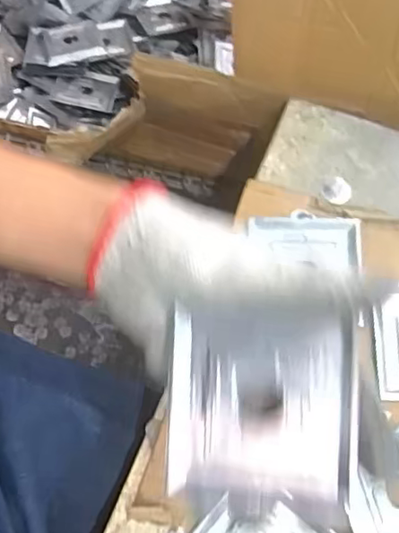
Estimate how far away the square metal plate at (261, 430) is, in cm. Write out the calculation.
Edge pixels: (255, 308), (255, 513)
True size ≈ 9.7 cm
Size in the image = 513 - 308 = 205 px
Focal length ≈ 590 px
Distance from the camera = focal length · true size / size in the image = 590 · 9.7 / 205 = 27.9 cm
